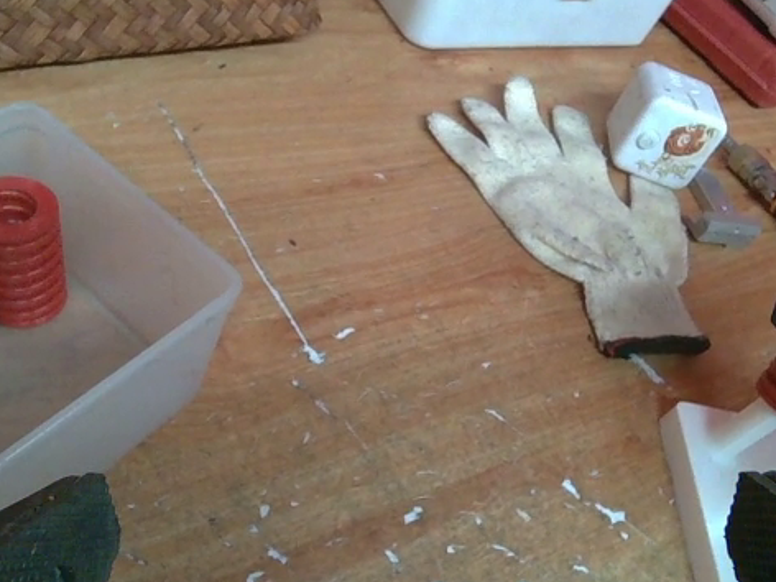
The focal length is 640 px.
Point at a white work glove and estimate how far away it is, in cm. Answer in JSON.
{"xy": [545, 184], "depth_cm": 39.4}
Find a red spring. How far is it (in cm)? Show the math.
Location: (7, 214)
Edge pixels: (5, 176), (21, 325)
Size in the image = sqrt((21 - 5)**2 + (325 - 176)**2) = 150 px
Physical size ~ 5.6 cm
Depth = focal length * physical size / size in the image = 640 * 5.6 / 150 = 23.9 cm
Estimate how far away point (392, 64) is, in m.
0.44
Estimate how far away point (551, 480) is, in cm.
27.6
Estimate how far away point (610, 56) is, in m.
0.55
